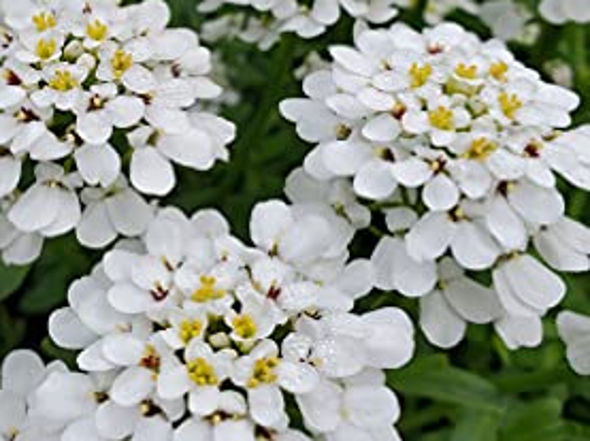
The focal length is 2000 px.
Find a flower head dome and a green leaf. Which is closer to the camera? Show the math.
Flower head dome: pixel (228, 386), depth ≈ 23.8 cm
Green leaf: pixel (448, 384), depth ≈ 28.8 cm
Comparison: 23.8 < 28.8
Closer: flower head dome
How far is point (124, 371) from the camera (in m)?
0.239
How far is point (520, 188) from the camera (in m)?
0.255
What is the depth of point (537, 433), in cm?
29.7
